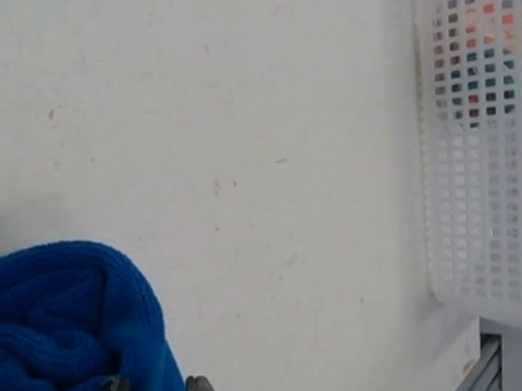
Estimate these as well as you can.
Would a person facing the camera need to reach to their right to get the basket at (508,11)?
a) no
b) yes
Answer: a
Would turning the camera to the left make the basket at (508,11) drift toward the edge of the frame?
a) no
b) yes
Answer: b
